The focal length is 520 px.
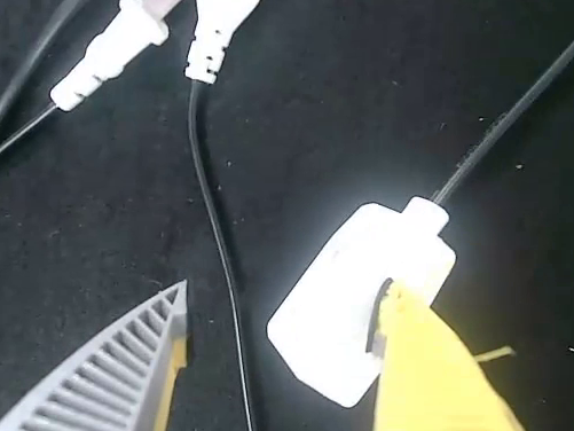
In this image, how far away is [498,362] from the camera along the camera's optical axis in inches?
6.01

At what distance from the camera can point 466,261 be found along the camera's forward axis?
0.153 m

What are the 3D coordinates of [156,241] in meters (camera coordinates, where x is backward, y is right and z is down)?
(-0.151, -0.038, 0.008)

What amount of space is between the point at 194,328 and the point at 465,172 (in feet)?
0.295

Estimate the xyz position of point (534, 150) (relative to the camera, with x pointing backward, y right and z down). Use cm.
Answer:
(-15.3, 6.9, -1.8)

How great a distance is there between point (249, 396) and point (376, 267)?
5.6cm

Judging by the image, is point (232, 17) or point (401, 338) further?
point (232, 17)

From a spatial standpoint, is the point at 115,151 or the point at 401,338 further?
the point at 115,151

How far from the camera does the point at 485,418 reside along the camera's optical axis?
86mm

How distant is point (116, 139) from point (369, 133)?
74 mm

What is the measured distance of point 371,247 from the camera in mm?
136

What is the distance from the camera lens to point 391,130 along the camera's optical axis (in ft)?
0.501

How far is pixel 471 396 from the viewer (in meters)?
0.091

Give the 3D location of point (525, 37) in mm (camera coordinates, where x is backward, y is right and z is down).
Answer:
(-153, 66, -50)

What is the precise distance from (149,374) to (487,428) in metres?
0.057

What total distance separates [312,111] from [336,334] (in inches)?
2.48

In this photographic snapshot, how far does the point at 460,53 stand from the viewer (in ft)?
0.501

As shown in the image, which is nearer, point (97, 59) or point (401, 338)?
point (401, 338)

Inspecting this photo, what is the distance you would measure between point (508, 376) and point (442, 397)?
2.88 inches

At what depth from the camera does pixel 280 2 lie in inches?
5.99

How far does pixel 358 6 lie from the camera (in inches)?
6.00
